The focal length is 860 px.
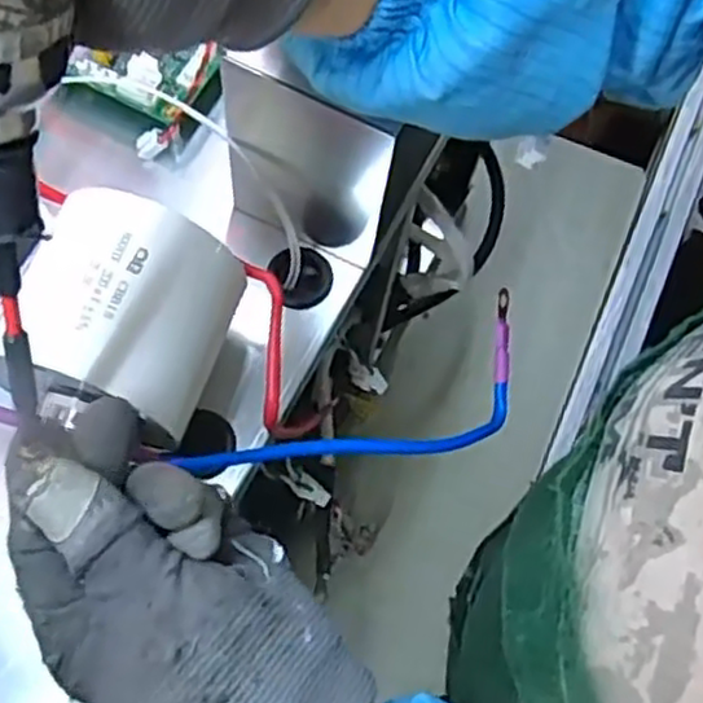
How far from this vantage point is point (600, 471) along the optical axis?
0.952 ft

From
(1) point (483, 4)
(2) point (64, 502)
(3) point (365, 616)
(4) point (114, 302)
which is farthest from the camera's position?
(3) point (365, 616)

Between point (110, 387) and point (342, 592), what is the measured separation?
1.312 feet

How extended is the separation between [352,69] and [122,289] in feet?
0.354

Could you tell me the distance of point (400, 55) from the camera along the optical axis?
253 millimetres

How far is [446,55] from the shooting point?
239 mm

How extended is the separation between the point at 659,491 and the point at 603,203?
1.956 ft

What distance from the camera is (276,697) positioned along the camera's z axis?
0.863 ft

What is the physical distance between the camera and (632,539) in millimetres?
259

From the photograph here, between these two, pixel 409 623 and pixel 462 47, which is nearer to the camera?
pixel 462 47

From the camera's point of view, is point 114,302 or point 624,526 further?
point 114,302

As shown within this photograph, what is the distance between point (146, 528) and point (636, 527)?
150mm

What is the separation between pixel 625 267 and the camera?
0.796 meters

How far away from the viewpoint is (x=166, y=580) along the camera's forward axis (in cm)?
26.2

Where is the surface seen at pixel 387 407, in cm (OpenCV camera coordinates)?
(3.0, 4.6, 71.9)

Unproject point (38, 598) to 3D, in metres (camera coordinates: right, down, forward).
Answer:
(-0.101, 0.079, 0.275)

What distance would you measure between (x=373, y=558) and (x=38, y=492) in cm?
44.0

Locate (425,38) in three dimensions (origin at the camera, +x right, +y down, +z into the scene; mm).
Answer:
(21, -89, 245)

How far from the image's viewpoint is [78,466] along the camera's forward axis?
0.876 feet

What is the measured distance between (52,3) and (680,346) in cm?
21.9

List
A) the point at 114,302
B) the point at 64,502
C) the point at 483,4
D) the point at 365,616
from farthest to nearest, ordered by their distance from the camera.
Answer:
the point at 365,616 → the point at 114,302 → the point at 64,502 → the point at 483,4

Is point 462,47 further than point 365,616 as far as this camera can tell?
No

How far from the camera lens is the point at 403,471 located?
69.7cm
